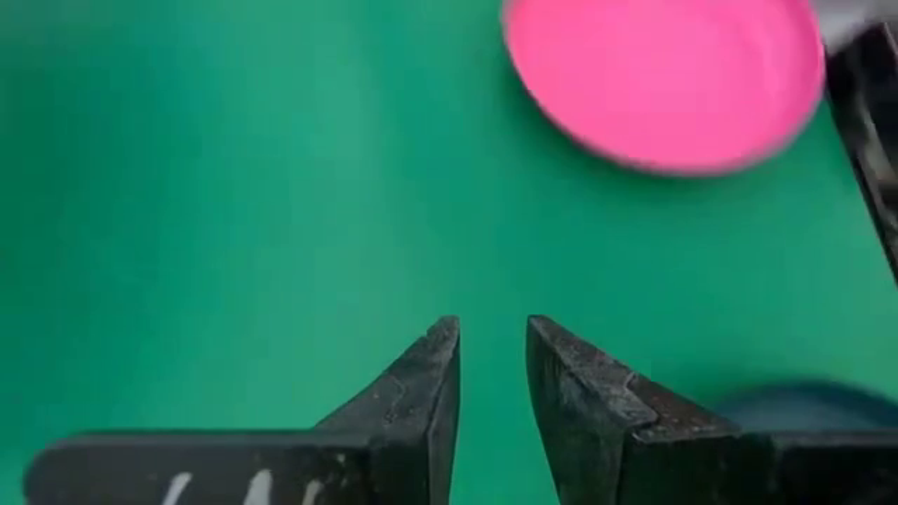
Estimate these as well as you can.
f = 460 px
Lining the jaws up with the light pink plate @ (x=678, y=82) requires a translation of 0.15 m to the right and 0.06 m up.
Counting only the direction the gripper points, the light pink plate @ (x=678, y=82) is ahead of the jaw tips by 0.24 m.
